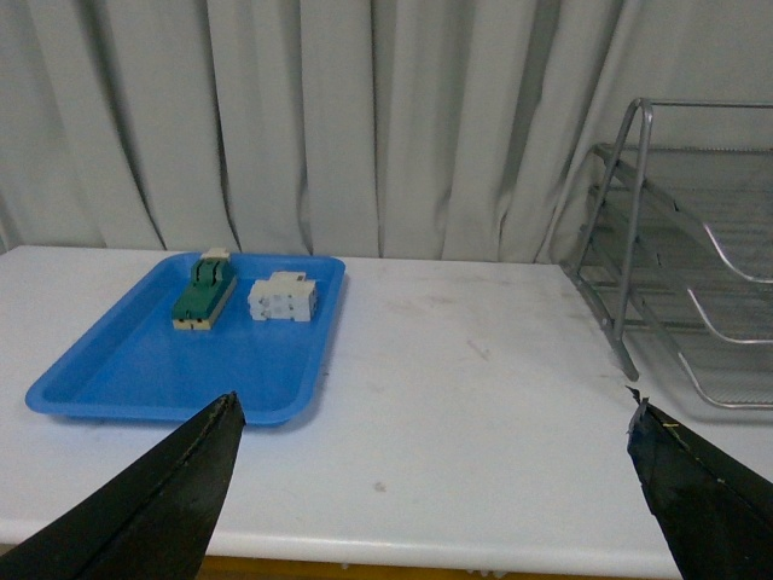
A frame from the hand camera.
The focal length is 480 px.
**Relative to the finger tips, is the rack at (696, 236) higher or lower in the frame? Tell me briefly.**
The rack at (696, 236) is higher in the frame.

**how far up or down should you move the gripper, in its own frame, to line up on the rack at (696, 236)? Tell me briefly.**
Move 96 mm down.

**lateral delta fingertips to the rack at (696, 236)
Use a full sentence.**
Laterally, the rack at (696, 236) lies away from the gripper tips by 267 mm to the right.

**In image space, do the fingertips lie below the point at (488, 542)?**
No.

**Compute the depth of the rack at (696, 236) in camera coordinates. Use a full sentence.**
Measured from the camera, the rack at (696, 236) is 424 mm away.

